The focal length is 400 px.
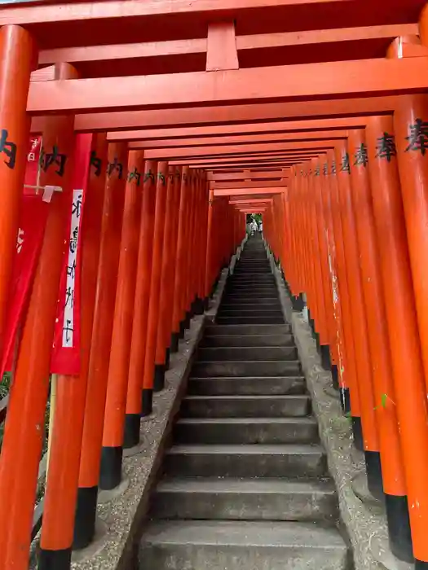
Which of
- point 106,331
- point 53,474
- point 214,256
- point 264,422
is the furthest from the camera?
point 214,256

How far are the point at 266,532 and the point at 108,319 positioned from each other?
2168 mm

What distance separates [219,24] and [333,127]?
1.44 m

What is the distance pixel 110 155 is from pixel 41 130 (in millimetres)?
921

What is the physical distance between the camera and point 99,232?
2.82 metres

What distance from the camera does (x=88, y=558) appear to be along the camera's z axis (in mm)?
2773

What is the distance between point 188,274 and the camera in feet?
21.7

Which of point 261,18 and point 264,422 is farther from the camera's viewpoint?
point 264,422

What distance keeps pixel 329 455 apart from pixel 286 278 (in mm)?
5774

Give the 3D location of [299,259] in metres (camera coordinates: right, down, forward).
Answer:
(1.55, -0.47, 7.21)

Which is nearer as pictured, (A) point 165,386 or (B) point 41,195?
(B) point 41,195

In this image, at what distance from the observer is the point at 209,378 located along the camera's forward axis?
5211 millimetres

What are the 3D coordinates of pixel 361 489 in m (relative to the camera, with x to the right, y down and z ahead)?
(1.20, 1.67, 3.24)

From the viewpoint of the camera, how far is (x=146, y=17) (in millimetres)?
2000

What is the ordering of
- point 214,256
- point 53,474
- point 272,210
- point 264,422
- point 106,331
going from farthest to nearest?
point 272,210
point 214,256
point 264,422
point 106,331
point 53,474

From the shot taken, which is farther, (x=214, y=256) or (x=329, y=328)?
(x=214, y=256)

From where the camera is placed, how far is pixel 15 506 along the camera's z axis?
6.99ft

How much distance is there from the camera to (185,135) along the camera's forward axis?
10.4 ft

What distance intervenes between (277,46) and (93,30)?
98 cm

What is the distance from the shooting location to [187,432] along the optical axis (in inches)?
171

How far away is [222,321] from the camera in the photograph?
7727 millimetres

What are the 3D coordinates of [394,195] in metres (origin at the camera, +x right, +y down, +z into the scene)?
(1.11, -0.55, 2.45)

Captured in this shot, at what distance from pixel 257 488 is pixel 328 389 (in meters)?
1.48
